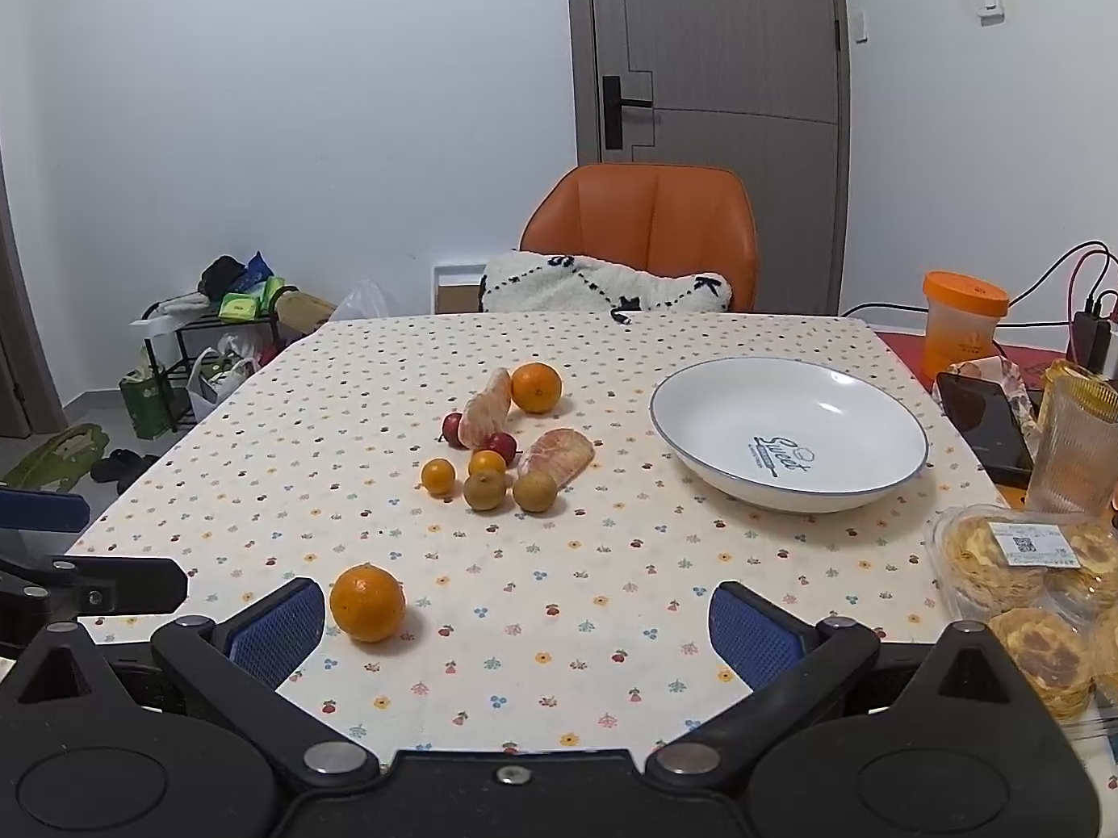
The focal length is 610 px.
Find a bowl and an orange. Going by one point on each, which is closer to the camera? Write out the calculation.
Bowl: pixel (776, 433), depth ≈ 44.3 cm
Orange: pixel (368, 604), depth ≈ 28.4 cm
Compare the depths: 28.4 < 44.3
Closer: orange
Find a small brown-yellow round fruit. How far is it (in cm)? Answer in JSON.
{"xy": [534, 491], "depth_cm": 38.0}
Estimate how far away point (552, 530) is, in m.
0.372
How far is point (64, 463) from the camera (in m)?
2.050
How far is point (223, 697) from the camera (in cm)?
6.5
